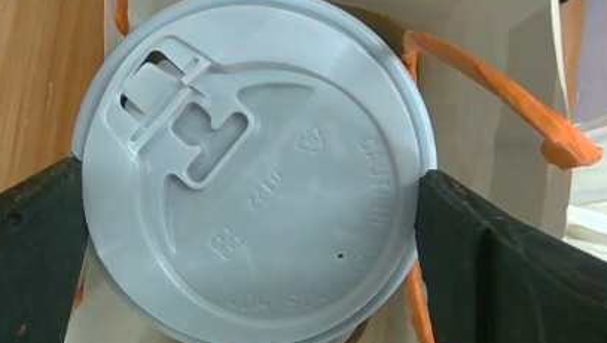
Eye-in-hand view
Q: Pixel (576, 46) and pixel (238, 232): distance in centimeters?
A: 67.7 cm
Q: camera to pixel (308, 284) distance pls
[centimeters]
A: 14.6 cm
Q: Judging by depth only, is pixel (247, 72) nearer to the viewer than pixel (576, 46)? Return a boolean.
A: true
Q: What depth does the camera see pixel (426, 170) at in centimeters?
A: 14.2 cm
